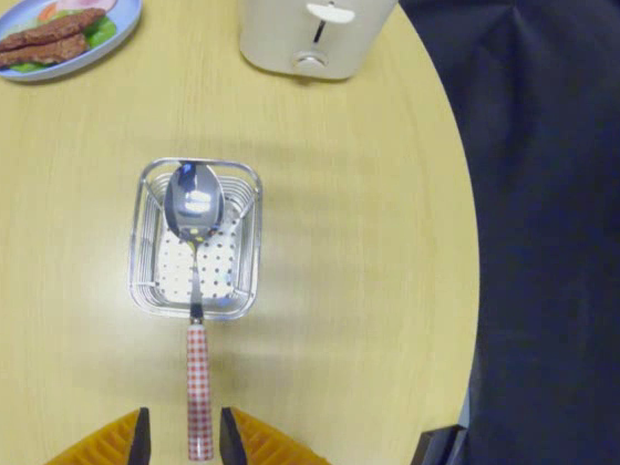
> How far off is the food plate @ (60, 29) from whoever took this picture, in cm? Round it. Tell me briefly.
The food plate @ (60, 29) sits 26 centimeters from the camera.
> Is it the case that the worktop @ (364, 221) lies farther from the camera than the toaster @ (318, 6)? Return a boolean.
true
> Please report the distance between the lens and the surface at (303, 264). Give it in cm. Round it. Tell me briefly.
The depth of the surface at (303, 264) is 32 centimeters.
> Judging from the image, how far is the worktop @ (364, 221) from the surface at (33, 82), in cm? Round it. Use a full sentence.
In the real scene, the worktop @ (364, 221) and the surface at (33, 82) are separated by 40 centimeters, point to point.
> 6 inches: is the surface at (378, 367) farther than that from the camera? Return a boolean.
true
